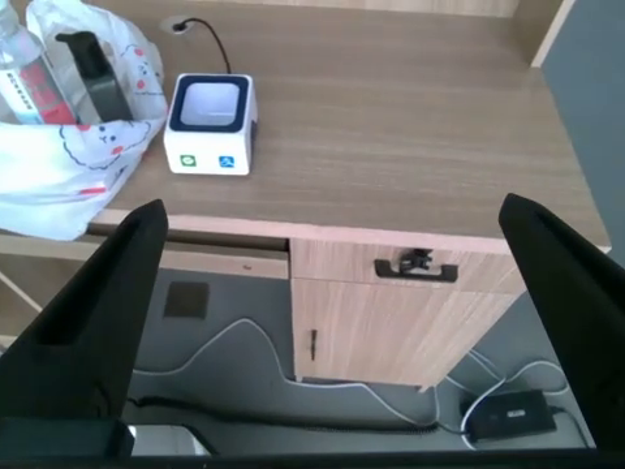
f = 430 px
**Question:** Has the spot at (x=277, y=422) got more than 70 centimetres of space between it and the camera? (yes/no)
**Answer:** Yes.

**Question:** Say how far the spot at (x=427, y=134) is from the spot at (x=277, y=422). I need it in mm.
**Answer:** 731 millimetres.

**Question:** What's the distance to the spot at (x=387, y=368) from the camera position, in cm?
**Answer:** 77.8 centimetres.

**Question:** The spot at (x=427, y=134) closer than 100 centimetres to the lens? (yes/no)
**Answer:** Yes.

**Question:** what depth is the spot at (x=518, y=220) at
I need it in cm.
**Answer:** 11.0 centimetres.

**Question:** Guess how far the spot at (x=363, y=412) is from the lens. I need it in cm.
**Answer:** 96.6 centimetres.

